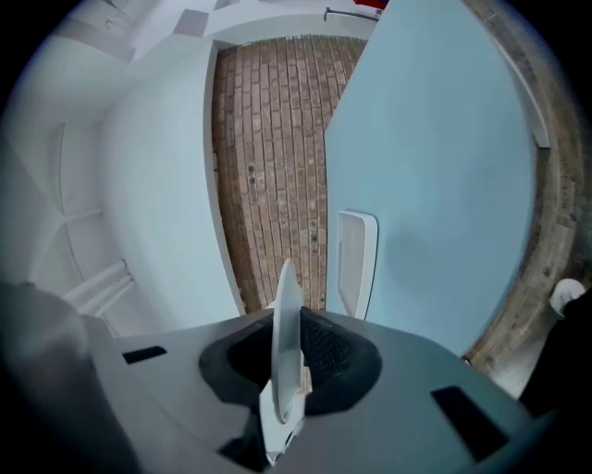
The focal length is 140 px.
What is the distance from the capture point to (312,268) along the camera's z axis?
964 millimetres

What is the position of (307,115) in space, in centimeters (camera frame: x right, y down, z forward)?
(6.9, -72.5, 65.9)

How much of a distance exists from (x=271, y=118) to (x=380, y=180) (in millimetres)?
805

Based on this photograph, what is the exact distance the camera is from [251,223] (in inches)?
34.73

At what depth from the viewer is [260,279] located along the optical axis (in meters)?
1.013

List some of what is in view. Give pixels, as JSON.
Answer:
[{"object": "plate", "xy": [285, 315]}]

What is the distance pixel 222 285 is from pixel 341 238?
2.818 ft

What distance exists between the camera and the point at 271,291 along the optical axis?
104.5 cm

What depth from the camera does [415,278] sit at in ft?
0.542

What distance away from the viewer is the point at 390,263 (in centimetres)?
23.2

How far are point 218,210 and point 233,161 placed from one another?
1.054 ft

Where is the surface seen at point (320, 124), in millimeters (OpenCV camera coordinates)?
(144, -667, 674)

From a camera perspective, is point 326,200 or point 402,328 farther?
point 326,200

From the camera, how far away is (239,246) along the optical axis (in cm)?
93.7

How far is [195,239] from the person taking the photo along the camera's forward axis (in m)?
0.790

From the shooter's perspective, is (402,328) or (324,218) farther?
(324,218)

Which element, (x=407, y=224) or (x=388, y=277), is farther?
(x=388, y=277)

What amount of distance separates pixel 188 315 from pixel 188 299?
245 mm
